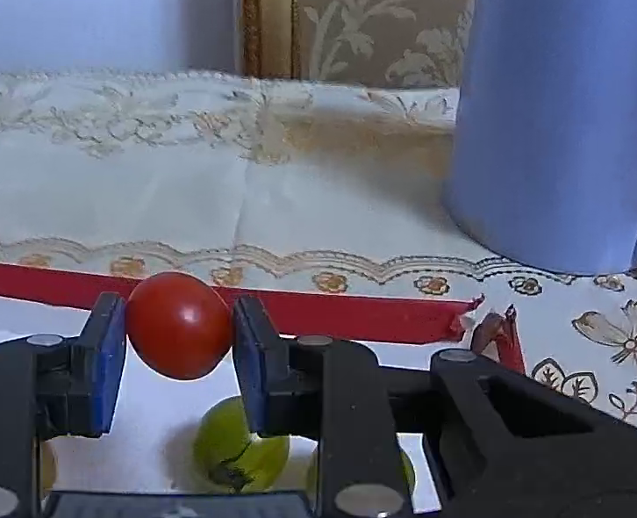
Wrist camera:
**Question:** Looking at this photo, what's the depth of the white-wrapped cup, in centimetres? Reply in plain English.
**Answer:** I don't see the white-wrapped cup anywhere in the frame.

**Question:** Give the pixel coordinates of a red tomato.
**Answer:** (179, 325)

